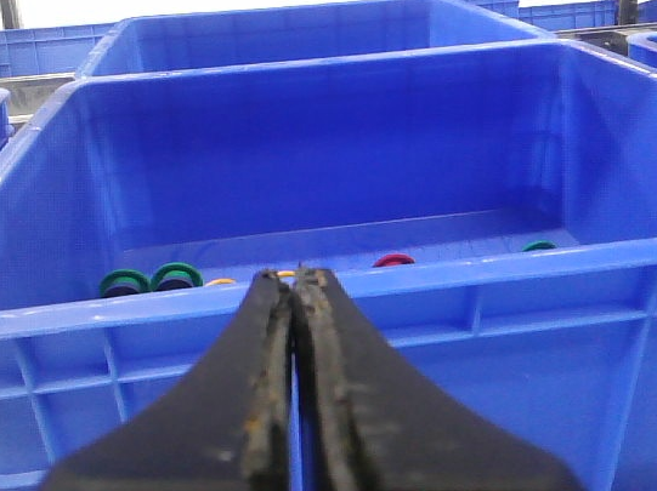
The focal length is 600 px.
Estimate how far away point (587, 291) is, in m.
0.225
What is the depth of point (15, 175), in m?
0.324
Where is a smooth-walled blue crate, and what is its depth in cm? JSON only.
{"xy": [198, 40], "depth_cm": 76.8}
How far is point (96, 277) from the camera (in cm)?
45.3
